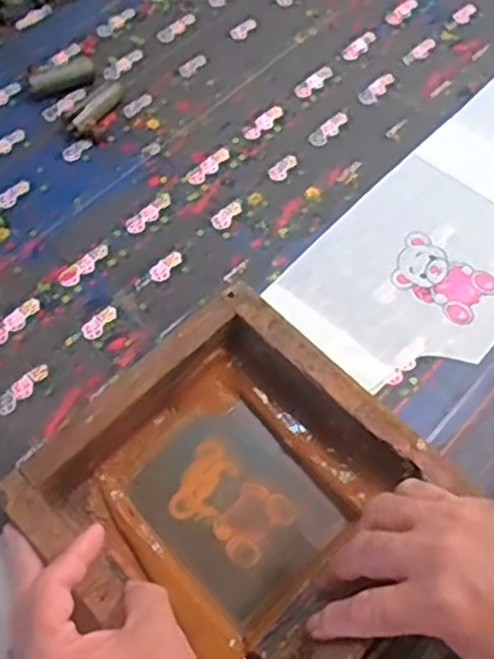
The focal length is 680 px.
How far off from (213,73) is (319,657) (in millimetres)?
560

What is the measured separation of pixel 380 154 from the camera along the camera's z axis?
0.66 m

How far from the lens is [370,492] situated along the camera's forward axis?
47.4 cm

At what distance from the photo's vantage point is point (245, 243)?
59.8 centimetres

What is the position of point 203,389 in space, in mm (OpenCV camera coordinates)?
(-33, 47, 518)

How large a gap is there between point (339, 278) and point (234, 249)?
0.312 feet

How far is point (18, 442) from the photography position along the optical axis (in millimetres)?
496

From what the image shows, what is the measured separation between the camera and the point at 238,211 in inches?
24.31

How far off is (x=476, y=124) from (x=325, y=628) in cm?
52.4

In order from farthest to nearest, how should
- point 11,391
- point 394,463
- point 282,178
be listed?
point 282,178, point 11,391, point 394,463

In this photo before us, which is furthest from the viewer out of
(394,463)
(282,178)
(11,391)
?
(282,178)

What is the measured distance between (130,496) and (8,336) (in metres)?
0.17

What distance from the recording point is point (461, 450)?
51.9 centimetres

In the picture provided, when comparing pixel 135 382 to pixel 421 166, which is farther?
pixel 421 166

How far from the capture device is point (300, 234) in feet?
2.00

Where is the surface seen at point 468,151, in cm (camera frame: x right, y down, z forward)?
(21.2, -16.9, 66.9)

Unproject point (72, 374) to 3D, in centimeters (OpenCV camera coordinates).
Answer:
(-13.7, 3.5, 52.6)

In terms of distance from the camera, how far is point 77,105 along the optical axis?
0.66m

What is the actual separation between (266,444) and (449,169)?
331 mm

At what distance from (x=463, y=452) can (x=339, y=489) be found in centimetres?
10.9

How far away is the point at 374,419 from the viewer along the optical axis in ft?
1.55

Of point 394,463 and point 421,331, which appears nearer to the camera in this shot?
point 394,463
